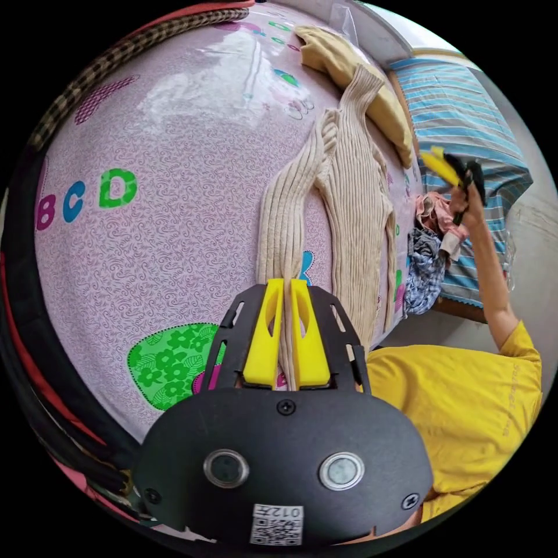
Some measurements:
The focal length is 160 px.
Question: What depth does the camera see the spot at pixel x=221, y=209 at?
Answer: 0.171 m

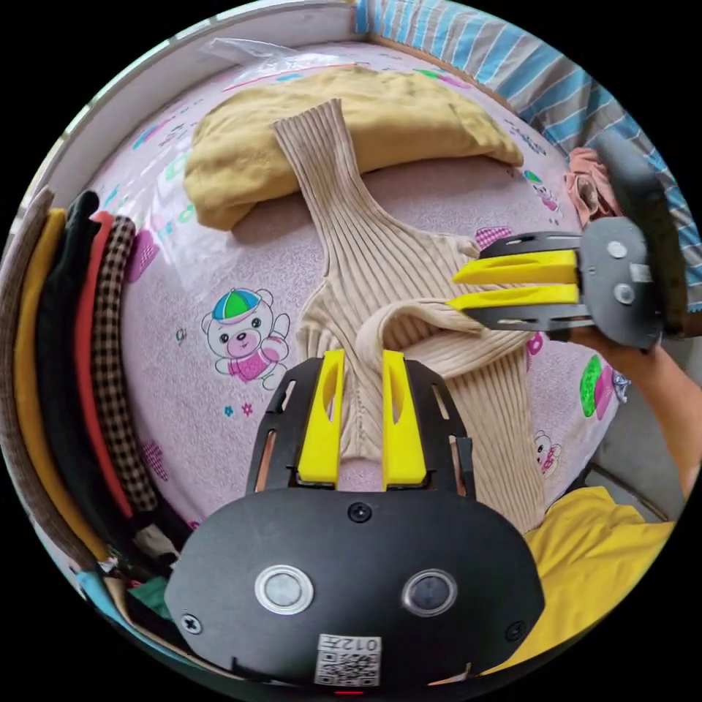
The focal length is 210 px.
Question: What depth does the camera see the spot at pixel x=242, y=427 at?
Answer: 0.250 m

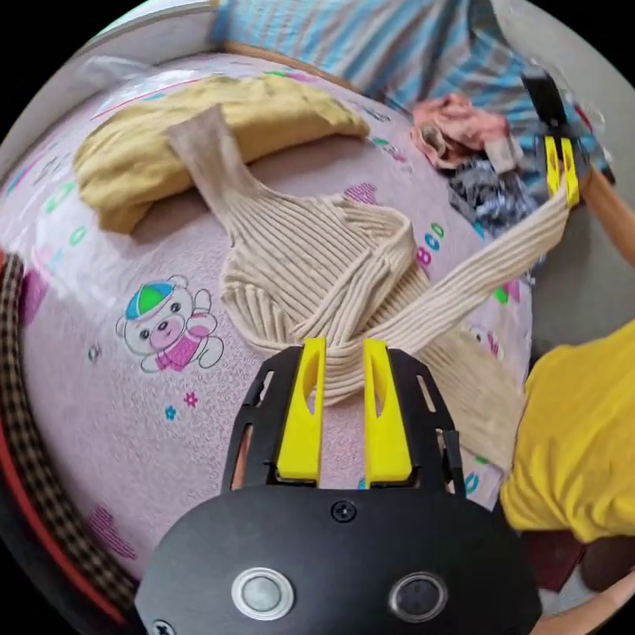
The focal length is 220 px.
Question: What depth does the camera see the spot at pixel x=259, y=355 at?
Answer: 0.258 m

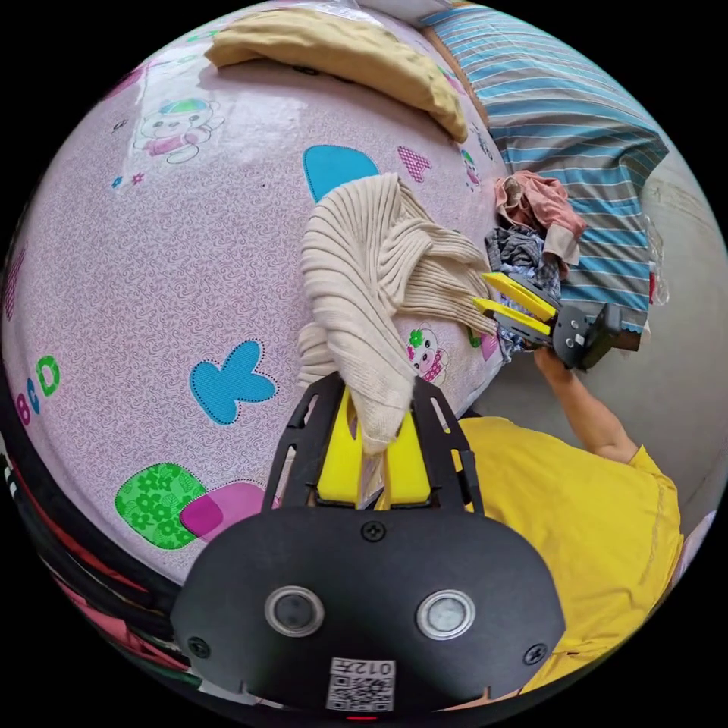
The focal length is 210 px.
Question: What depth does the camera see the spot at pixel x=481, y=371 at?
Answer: 0.577 m

